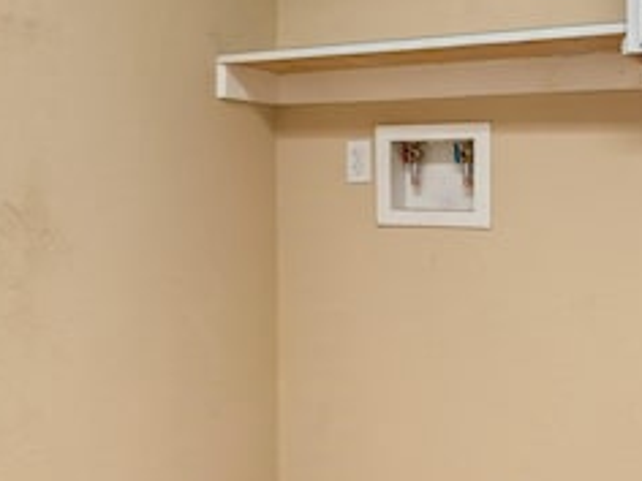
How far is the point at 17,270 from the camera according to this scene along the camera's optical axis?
5.68 ft

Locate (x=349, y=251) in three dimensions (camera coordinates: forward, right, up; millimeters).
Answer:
(2479, 70, -25)

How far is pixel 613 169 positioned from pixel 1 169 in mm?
1369

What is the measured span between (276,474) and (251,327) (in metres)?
0.45

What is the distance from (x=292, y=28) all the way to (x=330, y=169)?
0.42m

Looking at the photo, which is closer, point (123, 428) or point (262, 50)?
point (123, 428)

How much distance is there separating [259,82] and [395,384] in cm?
88

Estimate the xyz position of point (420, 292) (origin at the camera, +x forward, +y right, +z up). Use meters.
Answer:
(2.39, 0.25, -0.13)

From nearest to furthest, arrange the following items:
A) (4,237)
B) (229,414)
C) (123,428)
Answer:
(4,237) → (123,428) → (229,414)

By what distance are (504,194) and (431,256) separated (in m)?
0.25

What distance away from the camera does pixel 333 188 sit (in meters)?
2.49

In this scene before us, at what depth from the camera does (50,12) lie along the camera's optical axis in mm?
1758

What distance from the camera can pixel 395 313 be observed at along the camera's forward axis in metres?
2.43

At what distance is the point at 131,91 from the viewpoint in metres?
1.99

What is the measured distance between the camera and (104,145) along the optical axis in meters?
1.92

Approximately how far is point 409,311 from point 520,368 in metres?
0.31

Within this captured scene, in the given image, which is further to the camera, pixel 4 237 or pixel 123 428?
pixel 123 428

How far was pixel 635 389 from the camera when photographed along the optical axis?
217 centimetres

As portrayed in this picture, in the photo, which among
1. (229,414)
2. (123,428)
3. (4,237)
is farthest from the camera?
(229,414)

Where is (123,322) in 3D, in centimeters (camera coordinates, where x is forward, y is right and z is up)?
(202, -45, -18)

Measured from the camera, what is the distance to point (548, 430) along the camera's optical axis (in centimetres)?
226

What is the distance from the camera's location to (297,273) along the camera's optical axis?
2.55m

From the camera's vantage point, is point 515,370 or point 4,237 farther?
point 515,370
